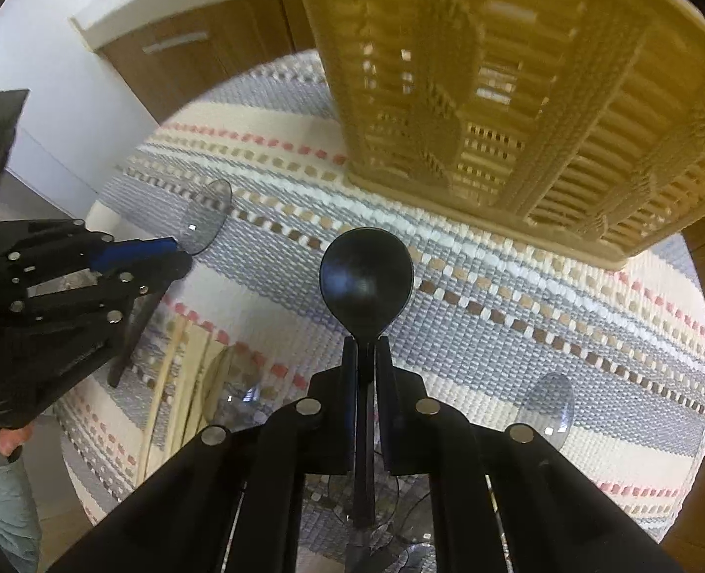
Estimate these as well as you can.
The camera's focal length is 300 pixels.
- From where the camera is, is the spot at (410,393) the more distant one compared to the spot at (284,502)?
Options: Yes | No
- Yes
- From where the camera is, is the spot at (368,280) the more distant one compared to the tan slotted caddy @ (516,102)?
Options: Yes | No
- Yes
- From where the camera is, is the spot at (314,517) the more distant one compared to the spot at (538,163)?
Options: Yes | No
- Yes
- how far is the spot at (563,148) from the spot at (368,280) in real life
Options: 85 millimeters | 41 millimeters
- 85 millimeters
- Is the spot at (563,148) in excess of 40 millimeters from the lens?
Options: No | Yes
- Yes
